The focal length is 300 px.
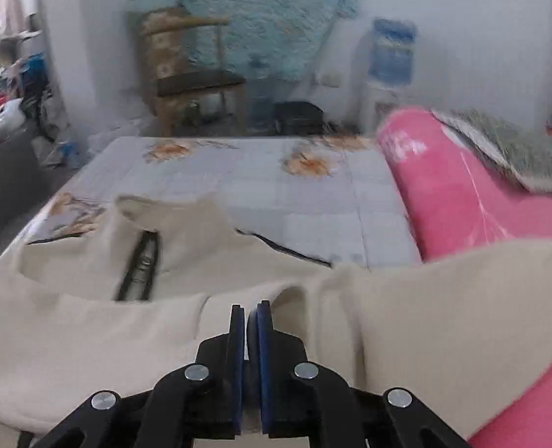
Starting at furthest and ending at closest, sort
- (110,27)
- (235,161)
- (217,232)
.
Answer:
(110,27), (235,161), (217,232)

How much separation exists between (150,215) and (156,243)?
0.039 meters

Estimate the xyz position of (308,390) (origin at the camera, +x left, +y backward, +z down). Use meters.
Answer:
(-0.009, -0.068, 0.042)

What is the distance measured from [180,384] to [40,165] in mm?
1649

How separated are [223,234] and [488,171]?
48.1cm

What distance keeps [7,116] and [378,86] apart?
1.998 m

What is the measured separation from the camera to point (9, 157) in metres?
1.010

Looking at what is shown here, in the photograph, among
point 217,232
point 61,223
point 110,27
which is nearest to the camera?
point 217,232

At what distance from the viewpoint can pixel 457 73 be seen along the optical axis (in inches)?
59.64

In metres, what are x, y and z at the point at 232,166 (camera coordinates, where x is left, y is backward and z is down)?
(0.073, -0.502, -0.097)

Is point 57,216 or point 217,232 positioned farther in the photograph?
point 57,216

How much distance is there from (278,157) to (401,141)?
25.5 centimetres

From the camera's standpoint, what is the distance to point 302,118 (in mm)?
1524

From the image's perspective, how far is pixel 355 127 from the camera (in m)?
1.883

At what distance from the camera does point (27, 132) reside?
1.054 meters

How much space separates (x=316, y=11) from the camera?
148.1cm

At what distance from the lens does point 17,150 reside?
1.037 m

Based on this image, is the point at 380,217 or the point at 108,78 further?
the point at 108,78

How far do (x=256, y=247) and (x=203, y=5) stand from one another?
1.875 meters

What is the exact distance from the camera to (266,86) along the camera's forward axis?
5.918ft

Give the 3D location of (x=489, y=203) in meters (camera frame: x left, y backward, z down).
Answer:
(-0.320, -0.368, -0.034)

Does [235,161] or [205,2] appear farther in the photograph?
[205,2]

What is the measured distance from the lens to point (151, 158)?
0.537 metres
